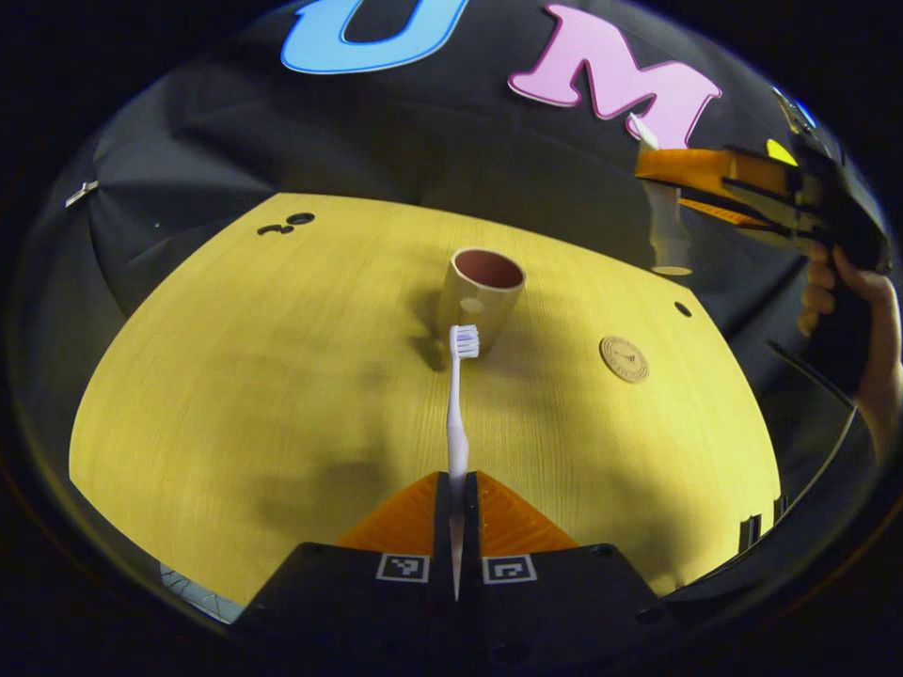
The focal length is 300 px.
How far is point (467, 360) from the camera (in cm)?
32.1
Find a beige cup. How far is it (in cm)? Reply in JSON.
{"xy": [484, 275], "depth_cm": 32.2}
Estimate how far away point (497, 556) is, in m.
0.07
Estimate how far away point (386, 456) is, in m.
0.23
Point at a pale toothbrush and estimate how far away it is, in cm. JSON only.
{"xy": [464, 335], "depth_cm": 17.5}
